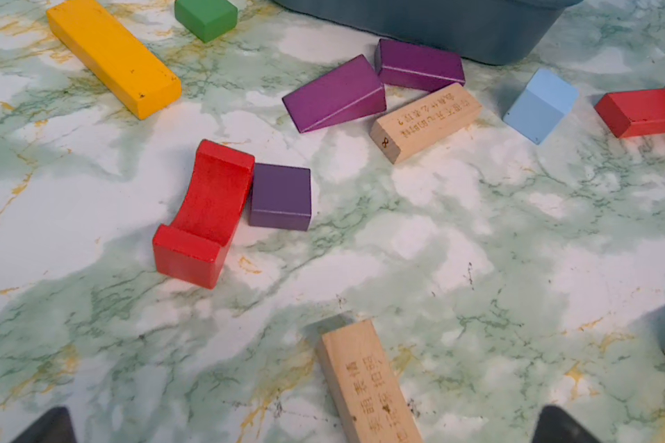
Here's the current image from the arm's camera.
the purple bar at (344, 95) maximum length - 0.059 m
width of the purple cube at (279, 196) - 0.030 m
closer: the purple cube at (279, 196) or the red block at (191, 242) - The red block
